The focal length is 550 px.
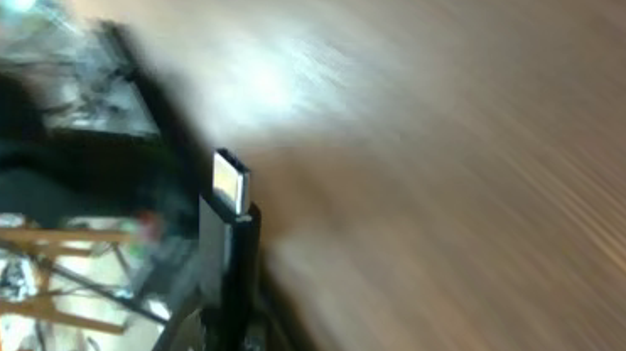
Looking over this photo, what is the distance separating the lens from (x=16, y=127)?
29.5 centimetres

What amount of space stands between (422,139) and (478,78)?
0.038 metres

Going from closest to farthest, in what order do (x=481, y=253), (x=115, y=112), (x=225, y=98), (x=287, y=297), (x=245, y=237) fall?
(x=245, y=237) < (x=481, y=253) < (x=287, y=297) < (x=225, y=98) < (x=115, y=112)

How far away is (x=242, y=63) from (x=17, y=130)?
0.490ft

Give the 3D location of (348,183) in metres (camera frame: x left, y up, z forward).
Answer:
(-0.018, -0.003, 0.299)

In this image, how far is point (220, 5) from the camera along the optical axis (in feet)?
1.263

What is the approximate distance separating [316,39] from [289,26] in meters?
0.027

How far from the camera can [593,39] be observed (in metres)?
0.220

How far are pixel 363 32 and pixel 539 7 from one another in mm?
90

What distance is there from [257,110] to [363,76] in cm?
8.5

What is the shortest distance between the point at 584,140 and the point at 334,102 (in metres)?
0.127

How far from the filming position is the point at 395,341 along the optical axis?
275 millimetres

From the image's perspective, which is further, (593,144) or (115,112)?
(115,112)

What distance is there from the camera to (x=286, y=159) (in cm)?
33.2

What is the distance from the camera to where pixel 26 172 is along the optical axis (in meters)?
0.297

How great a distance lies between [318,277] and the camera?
12.20 inches

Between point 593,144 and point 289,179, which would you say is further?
point 289,179

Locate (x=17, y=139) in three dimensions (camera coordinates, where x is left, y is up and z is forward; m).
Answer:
(0.168, 0.020, 0.291)

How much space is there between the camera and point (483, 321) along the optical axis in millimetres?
247

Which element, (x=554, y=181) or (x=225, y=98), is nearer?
(x=554, y=181)

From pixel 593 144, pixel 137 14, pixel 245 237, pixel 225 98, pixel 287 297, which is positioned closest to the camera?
pixel 245 237

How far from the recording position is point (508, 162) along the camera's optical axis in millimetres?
241

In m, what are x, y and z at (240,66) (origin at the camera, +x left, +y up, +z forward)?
(0.050, 0.074, 0.366)
